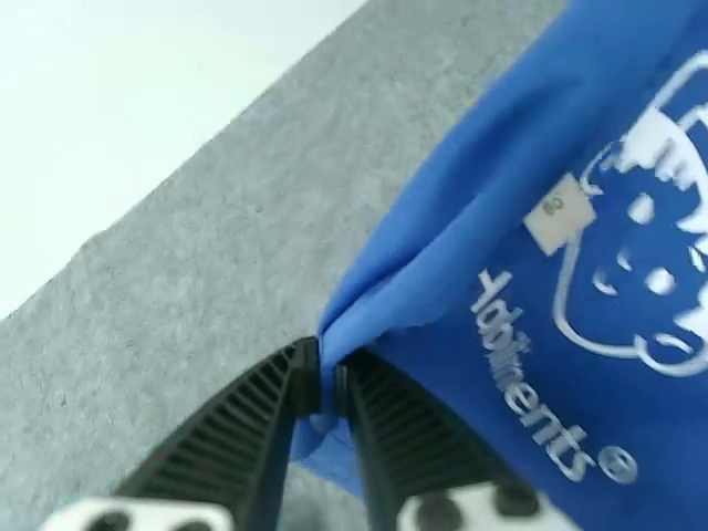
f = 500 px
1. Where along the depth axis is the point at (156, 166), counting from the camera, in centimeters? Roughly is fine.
Roughly 43 cm from the viewpoint.
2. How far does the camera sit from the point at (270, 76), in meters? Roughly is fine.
Its depth is about 0.42 m.
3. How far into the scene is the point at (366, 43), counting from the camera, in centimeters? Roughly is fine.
That's 40 cm.
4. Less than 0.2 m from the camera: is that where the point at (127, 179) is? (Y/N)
N
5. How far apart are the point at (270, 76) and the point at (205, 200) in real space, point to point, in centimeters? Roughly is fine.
Best guess: 12 cm.
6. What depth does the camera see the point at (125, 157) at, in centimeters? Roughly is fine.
41 cm from the camera.
